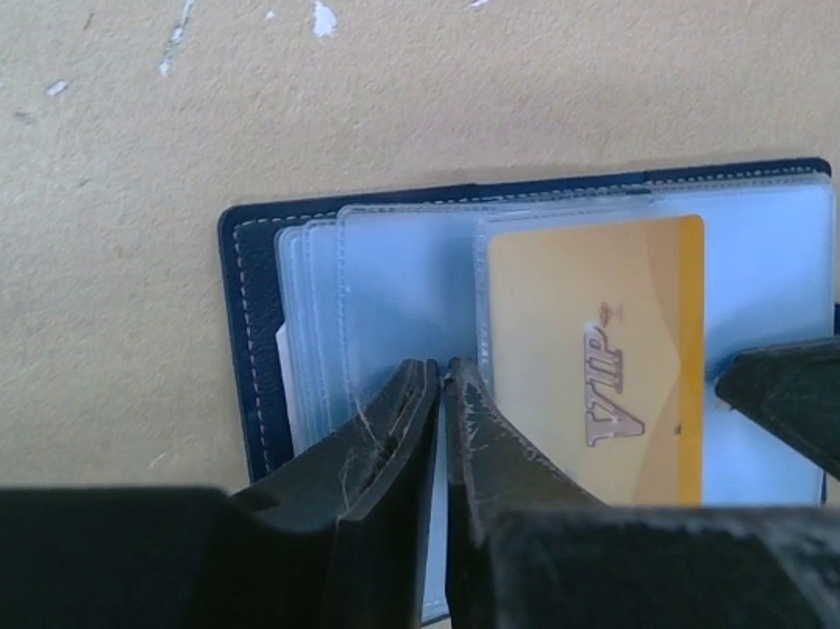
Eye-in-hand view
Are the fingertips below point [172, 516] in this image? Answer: no
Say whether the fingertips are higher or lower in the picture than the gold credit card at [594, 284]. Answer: lower
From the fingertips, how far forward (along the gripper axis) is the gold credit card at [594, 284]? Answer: roughly 1.5cm
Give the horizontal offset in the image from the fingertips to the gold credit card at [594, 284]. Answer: 3.4cm right
